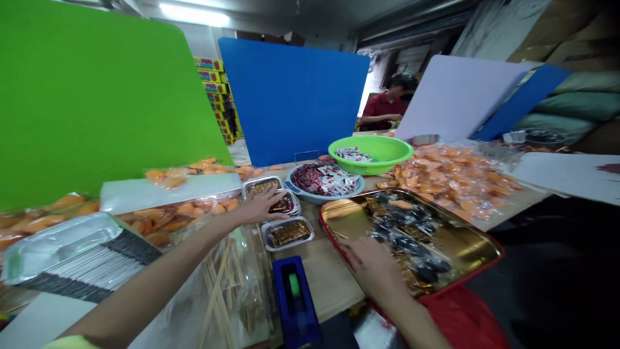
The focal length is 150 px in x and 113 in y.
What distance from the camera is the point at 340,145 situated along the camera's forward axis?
0.679 meters

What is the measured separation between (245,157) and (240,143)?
0.112 m

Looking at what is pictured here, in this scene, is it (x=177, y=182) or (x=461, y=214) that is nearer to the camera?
(x=177, y=182)

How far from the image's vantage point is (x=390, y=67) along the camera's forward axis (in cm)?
601.1

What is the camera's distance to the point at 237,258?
331 millimetres

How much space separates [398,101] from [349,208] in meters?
1.842

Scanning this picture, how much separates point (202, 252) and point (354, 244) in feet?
0.853

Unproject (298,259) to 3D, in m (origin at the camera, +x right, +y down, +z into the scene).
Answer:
(-0.010, 0.240, 0.321)

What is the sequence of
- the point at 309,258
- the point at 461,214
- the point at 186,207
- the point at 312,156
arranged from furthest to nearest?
1. the point at 312,156
2. the point at 461,214
3. the point at 186,207
4. the point at 309,258

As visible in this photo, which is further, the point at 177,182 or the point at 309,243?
the point at 177,182

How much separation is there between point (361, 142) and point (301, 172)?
34.2 centimetres

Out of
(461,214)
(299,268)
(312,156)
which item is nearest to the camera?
(299,268)

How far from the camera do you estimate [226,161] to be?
72.4 centimetres

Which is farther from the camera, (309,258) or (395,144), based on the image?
(395,144)

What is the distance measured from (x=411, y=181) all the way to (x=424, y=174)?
9.5 cm

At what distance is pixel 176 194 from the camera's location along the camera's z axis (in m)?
0.474

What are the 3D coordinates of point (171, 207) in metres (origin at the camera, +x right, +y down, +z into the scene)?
(-0.423, 0.144, 0.488)

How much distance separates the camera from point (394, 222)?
46.4 centimetres

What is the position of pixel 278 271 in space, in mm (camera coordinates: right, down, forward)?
(-48, 252, 297)

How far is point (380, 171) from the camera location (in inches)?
22.51

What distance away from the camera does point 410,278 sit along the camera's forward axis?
1.060 ft

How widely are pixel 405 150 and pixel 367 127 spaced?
1.492 metres

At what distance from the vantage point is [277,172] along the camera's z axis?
78.1 centimetres
